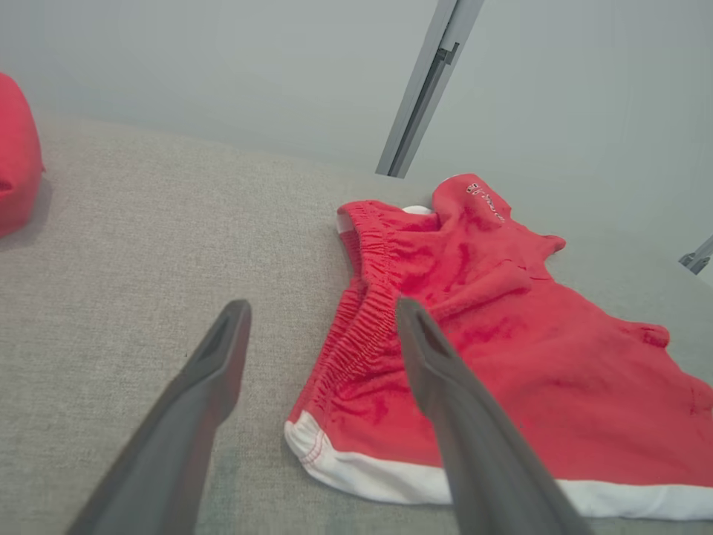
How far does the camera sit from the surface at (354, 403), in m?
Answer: 0.167
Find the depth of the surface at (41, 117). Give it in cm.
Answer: 31.8
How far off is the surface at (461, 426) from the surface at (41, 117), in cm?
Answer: 43.7
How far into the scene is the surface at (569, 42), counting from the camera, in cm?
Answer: 66.9
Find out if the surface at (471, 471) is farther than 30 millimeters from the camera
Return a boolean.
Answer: True
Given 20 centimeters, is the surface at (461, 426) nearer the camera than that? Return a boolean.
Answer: True
